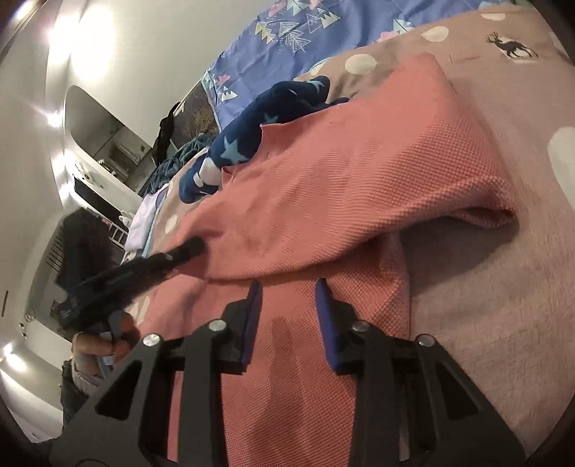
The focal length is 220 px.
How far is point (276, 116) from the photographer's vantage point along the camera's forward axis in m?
0.262

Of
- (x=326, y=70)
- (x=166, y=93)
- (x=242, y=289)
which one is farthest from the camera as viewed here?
(x=166, y=93)

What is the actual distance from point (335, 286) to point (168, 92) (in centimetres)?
167.8

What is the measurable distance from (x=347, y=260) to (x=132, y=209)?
3.625m

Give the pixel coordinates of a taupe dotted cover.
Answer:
(503, 251)

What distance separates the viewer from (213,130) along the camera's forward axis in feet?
3.446

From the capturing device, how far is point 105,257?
0.168 meters

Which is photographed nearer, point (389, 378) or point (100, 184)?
point (389, 378)

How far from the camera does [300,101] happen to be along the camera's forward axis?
24.7cm

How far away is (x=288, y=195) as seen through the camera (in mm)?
167

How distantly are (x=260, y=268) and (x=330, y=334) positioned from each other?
8.8 cm

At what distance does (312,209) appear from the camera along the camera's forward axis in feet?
0.480

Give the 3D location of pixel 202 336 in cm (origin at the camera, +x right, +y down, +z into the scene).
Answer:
(-3.2, 4.1, 7.1)

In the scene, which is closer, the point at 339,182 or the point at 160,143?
the point at 339,182

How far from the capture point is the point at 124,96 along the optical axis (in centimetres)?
121.4

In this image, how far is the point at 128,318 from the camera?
0.161 meters

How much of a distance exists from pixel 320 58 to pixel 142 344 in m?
0.920

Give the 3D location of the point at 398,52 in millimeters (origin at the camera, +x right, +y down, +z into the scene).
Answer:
(230, -365, 308)
